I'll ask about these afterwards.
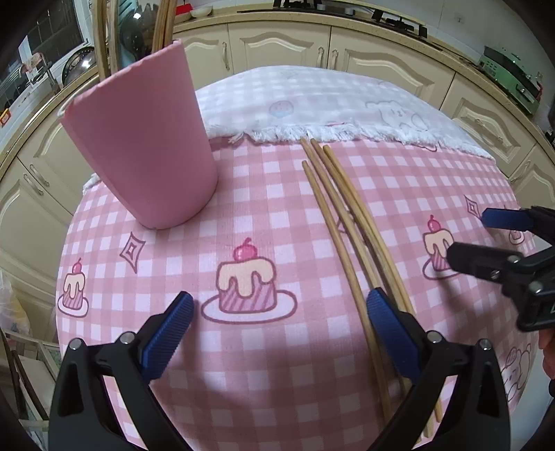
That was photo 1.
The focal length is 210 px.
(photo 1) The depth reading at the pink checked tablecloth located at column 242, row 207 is 5.7 inches.
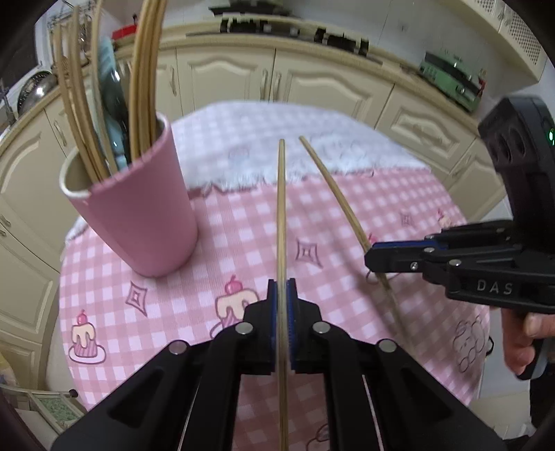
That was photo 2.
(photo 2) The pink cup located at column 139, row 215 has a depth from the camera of 4.0 inches.
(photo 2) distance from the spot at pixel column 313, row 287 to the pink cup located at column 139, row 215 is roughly 5.6 inches
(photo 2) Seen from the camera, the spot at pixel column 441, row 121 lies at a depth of 20.9 inches.
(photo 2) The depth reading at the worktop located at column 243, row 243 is 7.5 inches.
